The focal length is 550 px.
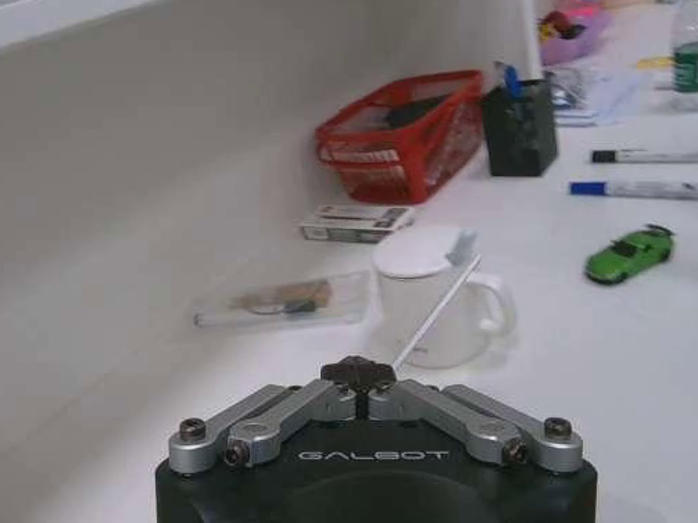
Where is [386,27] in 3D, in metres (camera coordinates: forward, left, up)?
(0.878, -0.060, 0.381)

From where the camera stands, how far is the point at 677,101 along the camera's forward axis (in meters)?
0.778

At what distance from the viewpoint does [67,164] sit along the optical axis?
1.737 feet

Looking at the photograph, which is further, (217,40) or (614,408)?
(217,40)

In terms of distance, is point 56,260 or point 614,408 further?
point 56,260

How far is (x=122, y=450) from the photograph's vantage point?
0.482 meters

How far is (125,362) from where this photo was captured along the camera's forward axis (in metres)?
0.600

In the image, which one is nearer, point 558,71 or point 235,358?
point 235,358

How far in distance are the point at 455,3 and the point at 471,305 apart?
546 mm

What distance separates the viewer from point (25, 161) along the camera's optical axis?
499mm

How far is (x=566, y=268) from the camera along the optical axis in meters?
0.540

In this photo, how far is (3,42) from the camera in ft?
0.876

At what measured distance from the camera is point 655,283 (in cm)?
48.7

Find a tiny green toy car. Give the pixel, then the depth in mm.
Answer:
(629, 254), 498 mm

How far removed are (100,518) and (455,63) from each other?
2.464 ft

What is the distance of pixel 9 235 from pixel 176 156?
200 mm

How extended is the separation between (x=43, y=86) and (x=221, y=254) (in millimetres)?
278

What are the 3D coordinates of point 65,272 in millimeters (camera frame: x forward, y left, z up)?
(542, 287, -11)
